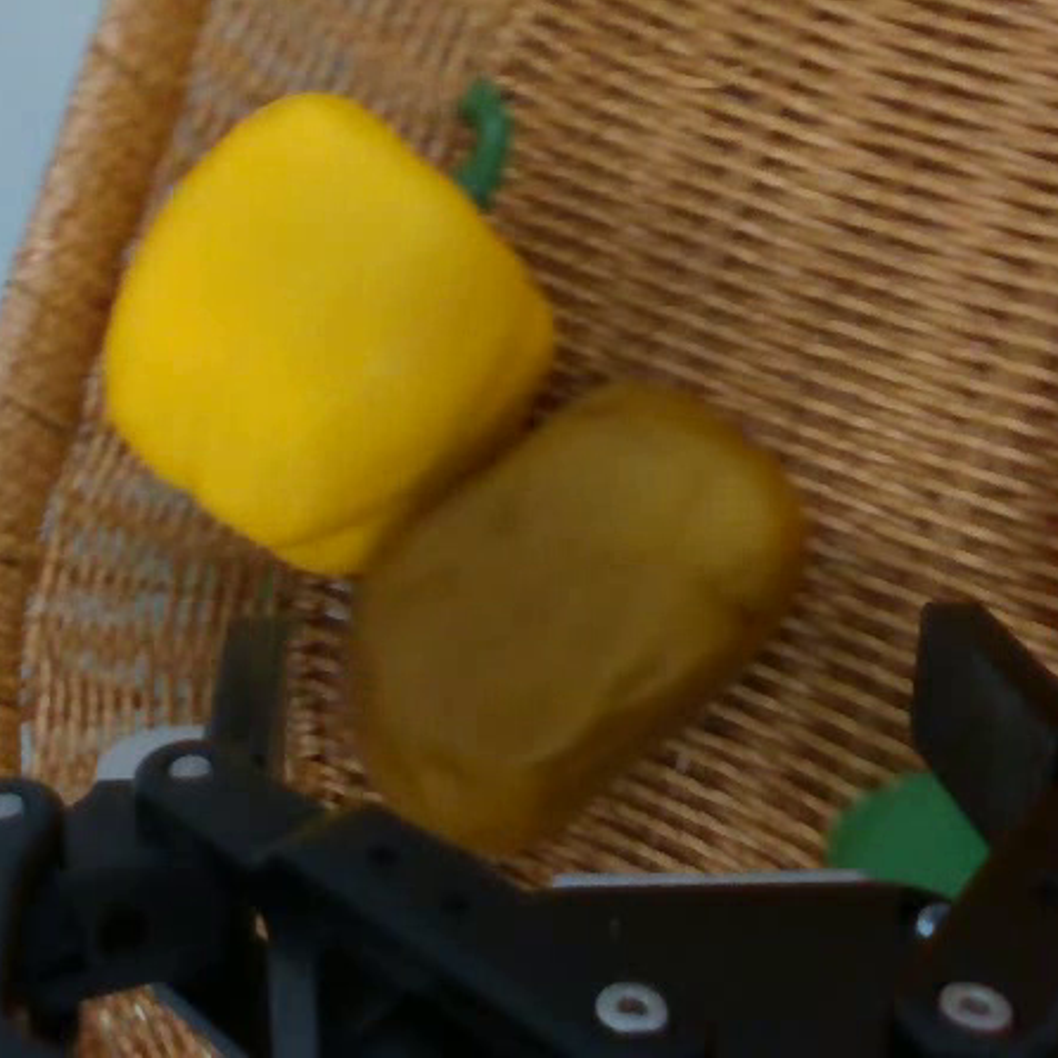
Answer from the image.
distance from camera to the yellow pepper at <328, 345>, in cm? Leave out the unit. 23.3
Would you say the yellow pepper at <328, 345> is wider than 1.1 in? Yes.
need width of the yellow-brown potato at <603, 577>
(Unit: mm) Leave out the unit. 53
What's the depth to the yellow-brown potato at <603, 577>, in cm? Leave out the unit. 23.6
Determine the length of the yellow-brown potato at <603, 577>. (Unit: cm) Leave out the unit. 8.6
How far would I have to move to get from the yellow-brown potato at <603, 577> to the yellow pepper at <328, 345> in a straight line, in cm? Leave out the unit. 5.9
